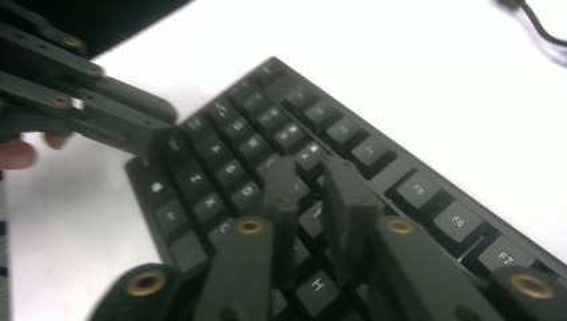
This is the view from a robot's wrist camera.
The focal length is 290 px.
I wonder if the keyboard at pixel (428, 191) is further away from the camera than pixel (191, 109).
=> nope
